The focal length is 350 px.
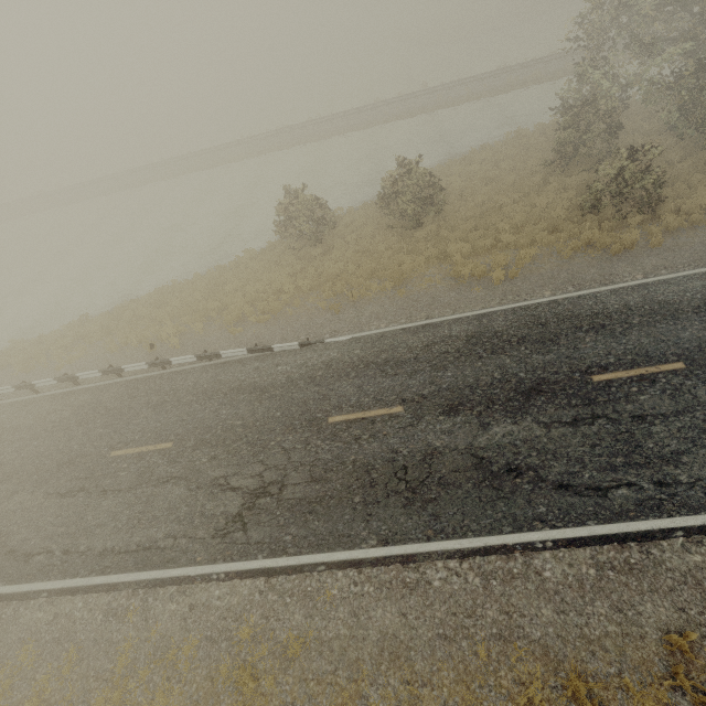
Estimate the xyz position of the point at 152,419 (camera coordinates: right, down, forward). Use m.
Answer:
(-6.95, 2.32, 12.26)

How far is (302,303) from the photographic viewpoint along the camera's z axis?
15477 mm

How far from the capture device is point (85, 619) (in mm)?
8523

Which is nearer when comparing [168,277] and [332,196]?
[168,277]

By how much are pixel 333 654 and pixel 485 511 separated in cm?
428

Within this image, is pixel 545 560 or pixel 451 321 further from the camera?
pixel 451 321

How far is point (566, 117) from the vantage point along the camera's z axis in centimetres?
1647

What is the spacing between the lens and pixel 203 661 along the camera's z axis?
7426 millimetres

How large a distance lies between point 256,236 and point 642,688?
23.6m

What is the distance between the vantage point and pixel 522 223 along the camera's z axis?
16000 millimetres

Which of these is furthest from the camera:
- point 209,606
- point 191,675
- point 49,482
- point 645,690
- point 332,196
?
point 332,196

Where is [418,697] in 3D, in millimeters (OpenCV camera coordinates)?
(1180, 6195, 6344)

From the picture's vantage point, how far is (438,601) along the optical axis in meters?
7.22

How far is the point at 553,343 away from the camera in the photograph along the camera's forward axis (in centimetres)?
1066

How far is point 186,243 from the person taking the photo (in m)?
24.3

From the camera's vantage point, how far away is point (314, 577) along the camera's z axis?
26.2 ft

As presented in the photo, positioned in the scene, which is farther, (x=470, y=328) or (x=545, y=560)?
(x=470, y=328)

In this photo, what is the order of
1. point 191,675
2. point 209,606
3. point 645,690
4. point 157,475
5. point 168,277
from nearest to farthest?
point 645,690 → point 191,675 → point 209,606 → point 157,475 → point 168,277

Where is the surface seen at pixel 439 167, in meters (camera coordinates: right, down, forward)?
(5.40, -11.59, 22.02)

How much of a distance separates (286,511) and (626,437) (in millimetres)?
8435
